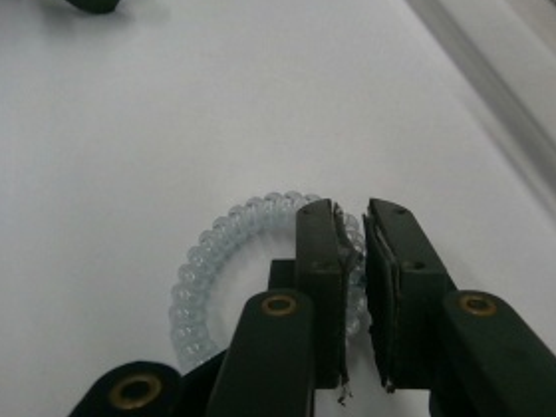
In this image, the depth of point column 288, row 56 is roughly 6 inches.
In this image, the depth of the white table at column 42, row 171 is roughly 6 inches.
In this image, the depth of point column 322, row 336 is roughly 3 inches.
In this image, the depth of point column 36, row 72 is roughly 6 inches.
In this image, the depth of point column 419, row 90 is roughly 6 inches.
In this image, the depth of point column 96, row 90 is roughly 6 inches.
